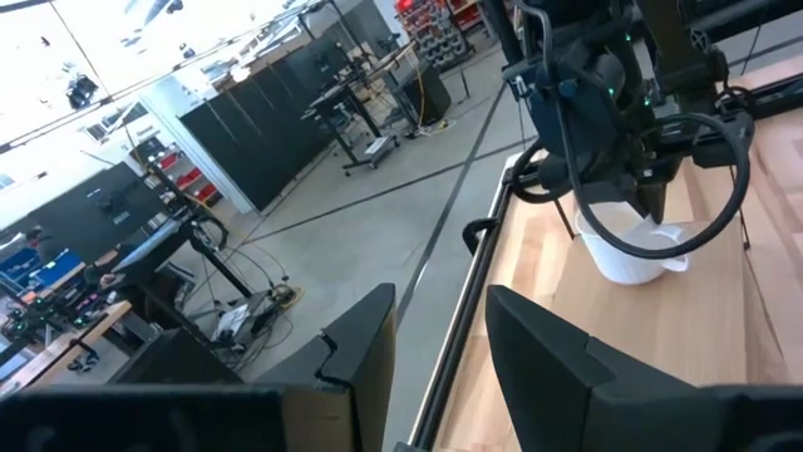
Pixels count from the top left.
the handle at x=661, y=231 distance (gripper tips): 39 centimetres
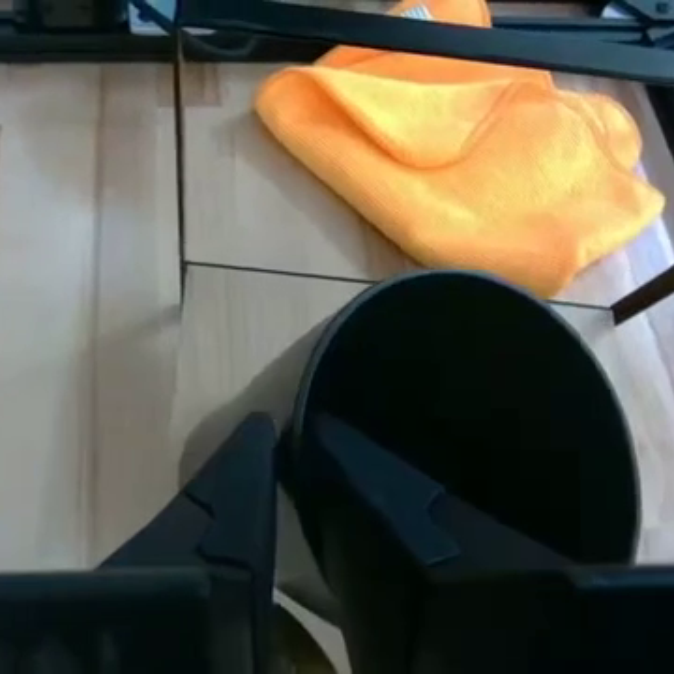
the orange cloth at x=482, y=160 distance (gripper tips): 28 centimetres
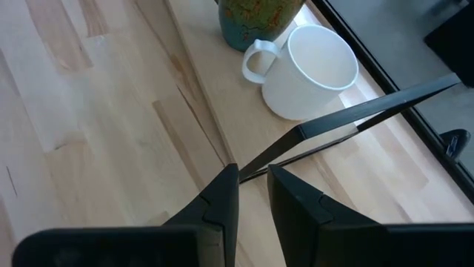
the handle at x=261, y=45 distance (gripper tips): 18 centimetres
